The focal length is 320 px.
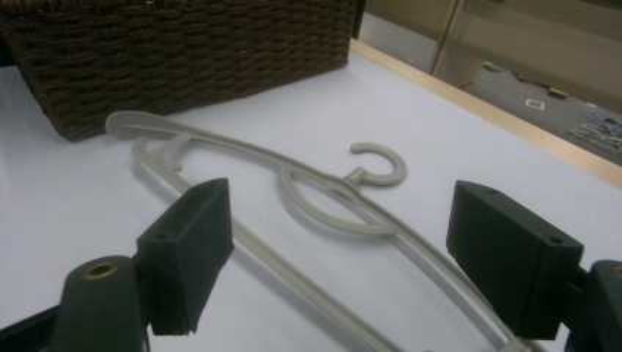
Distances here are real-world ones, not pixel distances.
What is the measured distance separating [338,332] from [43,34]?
0.31 m

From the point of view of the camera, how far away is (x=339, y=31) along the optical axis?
44.1cm

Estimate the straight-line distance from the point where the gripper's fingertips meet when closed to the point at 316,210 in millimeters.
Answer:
141

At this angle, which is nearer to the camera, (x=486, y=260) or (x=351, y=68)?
(x=486, y=260)

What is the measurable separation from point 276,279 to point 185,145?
0.17m

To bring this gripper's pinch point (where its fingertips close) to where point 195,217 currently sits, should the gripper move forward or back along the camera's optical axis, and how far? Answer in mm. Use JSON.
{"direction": "back", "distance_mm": 39}

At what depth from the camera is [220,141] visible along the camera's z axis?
0.31 metres

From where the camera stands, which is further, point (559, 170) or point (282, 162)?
point (559, 170)

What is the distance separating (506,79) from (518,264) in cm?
257.2

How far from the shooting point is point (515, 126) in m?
0.44

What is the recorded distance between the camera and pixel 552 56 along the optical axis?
1313 millimetres

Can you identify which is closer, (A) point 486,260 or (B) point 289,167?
(A) point 486,260

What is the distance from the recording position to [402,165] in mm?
315

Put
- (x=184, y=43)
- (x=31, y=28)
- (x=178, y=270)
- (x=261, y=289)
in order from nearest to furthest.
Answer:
(x=178, y=270) → (x=261, y=289) → (x=31, y=28) → (x=184, y=43)

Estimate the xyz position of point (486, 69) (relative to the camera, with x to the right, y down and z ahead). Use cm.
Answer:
(125.5, -75.9, 226.0)

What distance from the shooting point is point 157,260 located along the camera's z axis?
0.07 meters

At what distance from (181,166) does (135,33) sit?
0.414 feet

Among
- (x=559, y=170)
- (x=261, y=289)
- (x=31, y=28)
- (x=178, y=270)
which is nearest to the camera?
(x=178, y=270)

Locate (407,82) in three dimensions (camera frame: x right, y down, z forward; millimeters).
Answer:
(142, -136, 466)

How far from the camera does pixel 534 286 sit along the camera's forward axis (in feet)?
0.23

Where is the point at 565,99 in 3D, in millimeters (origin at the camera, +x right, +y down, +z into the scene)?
(1638, -495, 2031)

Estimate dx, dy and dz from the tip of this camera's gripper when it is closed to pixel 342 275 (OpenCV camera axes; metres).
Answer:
(0.014, 0.063, 0.112)

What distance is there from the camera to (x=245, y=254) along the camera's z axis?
0.23 m

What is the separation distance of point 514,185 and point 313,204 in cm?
20.5

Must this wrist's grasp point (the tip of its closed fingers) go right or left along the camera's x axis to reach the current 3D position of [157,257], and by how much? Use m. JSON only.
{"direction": "left", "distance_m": 0.040}

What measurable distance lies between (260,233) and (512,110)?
2.08 m

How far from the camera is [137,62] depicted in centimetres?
29.9
